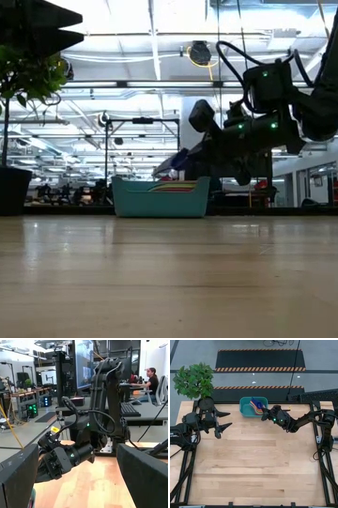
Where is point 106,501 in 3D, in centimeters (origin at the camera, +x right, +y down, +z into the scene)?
(6.4, 22.3, 45.6)

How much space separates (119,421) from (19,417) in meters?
4.462

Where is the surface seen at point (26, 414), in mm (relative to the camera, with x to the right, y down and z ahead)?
(-1806, -302, 4688)

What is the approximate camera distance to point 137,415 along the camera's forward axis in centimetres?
112.1

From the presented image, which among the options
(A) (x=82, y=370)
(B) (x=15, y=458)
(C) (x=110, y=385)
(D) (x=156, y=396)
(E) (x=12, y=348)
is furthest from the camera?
(E) (x=12, y=348)

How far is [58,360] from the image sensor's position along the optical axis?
3.605ft

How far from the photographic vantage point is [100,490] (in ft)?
1.650

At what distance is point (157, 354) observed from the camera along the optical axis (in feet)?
16.285

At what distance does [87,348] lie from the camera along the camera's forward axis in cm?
128.6

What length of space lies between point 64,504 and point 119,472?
25.0cm

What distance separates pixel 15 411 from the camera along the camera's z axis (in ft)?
15.034

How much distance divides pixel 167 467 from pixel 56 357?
3.805ft

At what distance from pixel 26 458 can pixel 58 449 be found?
0.254 m

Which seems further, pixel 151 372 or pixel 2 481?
pixel 151 372

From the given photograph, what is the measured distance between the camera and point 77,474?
587 millimetres

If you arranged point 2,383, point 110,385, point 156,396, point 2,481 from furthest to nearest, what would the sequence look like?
point 2,383 > point 156,396 > point 110,385 > point 2,481

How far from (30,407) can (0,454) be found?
256.8 centimetres

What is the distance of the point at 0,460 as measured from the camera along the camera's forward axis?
2.326 metres

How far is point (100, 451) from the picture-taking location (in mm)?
717

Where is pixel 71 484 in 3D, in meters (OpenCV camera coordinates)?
(-0.045, 0.206, 0.530)

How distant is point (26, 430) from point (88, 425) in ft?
11.754

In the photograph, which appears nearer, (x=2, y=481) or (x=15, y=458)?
(x=2, y=481)

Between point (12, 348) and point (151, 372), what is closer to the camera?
point (151, 372)
